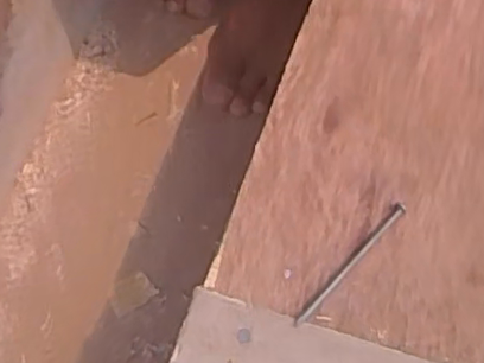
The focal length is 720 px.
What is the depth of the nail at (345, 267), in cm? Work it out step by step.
Edge pixels: (403, 204), (293, 325)
Actual size ≈ 7.7 cm
Size in pixels = sqrt((403 - 293)^2 + (325 - 204)^2) = 164 px
Distance = focal length * actual size / size in pixels = 720 * 7.7 / 164 = 33.8 cm
